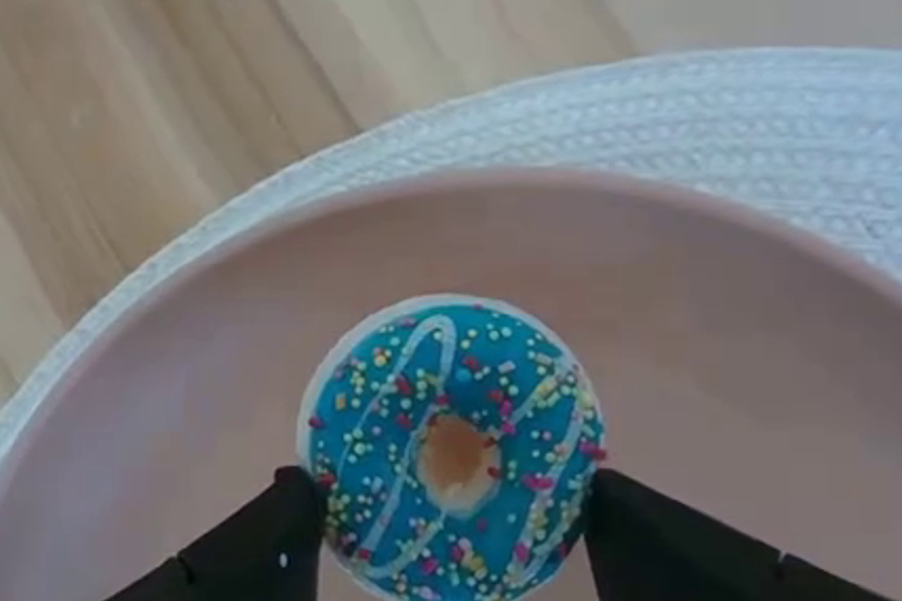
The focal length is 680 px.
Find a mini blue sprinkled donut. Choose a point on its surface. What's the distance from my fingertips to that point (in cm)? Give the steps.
Where the fingertips would meet: at (447, 497), depth ~ 10.9 cm
Mini blue sprinkled donut: at (449, 456), depth ~ 10.0 cm
Forward = object depth - fingertip depth = 10.0 - 10.9 = -0.9 cm
Right of the fingertips ~ 0.0 cm
Down from the fingertips ~ -0.7 cm
Total distance = sqrt(forward**2 + right**2 + down**2) = sqrt((-0.9)**2 + 0.0**2 + (-0.7)**2) = 1.1 cm
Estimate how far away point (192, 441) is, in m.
0.127
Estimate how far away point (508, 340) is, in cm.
10.0
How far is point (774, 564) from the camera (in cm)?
7.2
